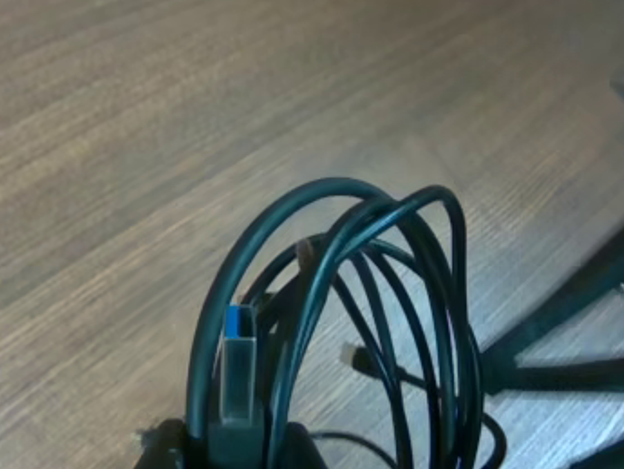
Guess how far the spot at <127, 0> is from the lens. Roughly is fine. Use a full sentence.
The z-distance from the camera to the spot at <127, 0> is 393 millimeters.

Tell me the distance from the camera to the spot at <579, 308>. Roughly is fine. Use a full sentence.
The distance between the camera and the spot at <579, 308> comes out to 212 millimeters.

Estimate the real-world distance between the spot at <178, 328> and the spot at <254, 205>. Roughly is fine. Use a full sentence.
As the crow flies, the spot at <178, 328> to the spot at <254, 205> is 92 millimeters.

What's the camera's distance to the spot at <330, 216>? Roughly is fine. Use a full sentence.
The distance from the camera to the spot at <330, 216> is 378 millimeters.

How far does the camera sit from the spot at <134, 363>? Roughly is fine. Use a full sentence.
The distance from the camera to the spot at <134, 363> is 295 millimeters.

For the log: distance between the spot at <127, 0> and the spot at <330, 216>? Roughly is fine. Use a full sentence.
The estimated distance from the spot at <330, 216> to the spot at <127, 0> is 204 millimeters.

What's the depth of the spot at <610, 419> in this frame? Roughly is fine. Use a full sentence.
The estimated depth of the spot at <610, 419> from the camera is 387 millimeters.

